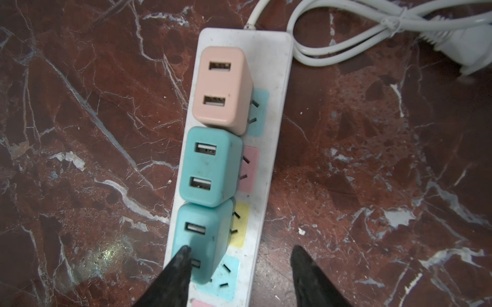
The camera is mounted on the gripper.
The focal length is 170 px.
### Which side of the photo, top or bottom, should a crop start from so that the power strip at pixel (265, 47) disappears before the teal adapter at pixel (204, 224)?
top

### When handing tools across in bottom-to-top image order, which of the power strip at pixel (265, 47) or the teal adapter at pixel (204, 224) passes over last?
the power strip

